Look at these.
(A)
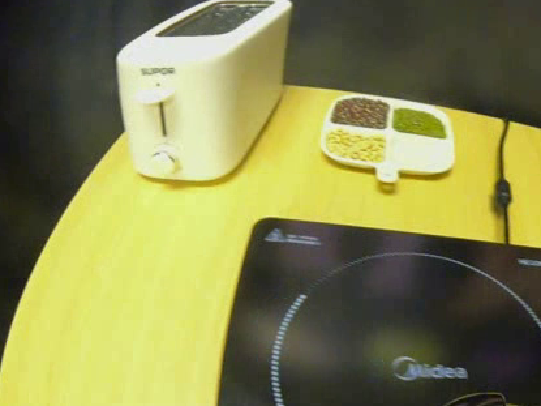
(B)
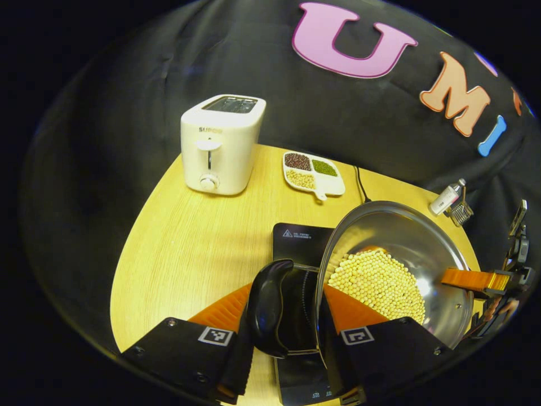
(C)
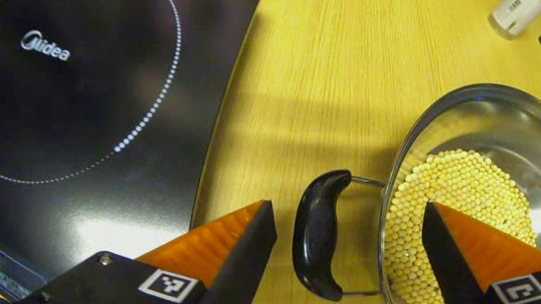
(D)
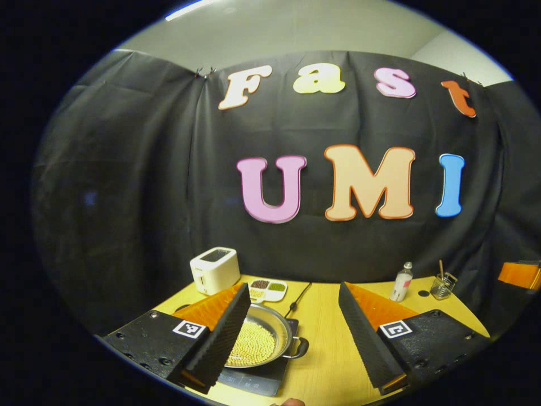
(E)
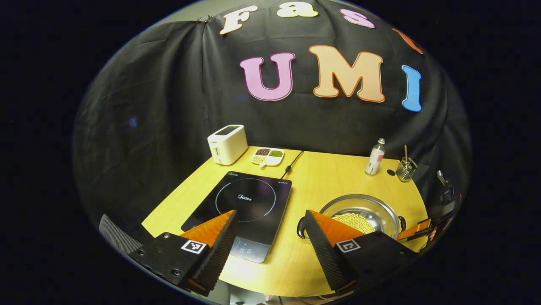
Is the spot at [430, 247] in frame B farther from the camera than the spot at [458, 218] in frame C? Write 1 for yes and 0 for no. 1
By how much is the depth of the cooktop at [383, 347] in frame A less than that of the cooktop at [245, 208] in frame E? 12.4 centimetres
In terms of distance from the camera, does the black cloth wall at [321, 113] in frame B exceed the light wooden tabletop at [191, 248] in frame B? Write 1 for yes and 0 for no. 1
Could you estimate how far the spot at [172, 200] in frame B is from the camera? ~29.6 centimetres
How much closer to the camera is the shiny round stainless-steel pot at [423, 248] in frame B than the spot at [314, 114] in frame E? 40.8 centimetres
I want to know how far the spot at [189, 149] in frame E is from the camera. ~76.8 centimetres
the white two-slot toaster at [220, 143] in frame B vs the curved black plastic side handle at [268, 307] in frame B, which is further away the white two-slot toaster
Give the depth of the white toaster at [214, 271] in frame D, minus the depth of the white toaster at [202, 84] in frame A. 23.7 centimetres
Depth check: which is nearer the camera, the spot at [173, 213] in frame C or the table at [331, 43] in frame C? the spot at [173, 213] in frame C
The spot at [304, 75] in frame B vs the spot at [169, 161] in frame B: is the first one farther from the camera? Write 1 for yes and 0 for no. 0
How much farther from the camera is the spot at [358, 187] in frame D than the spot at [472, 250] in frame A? 28.8 centimetres
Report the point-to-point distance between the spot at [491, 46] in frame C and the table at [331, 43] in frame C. ~25.3 centimetres
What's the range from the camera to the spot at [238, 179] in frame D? ~76.2 centimetres
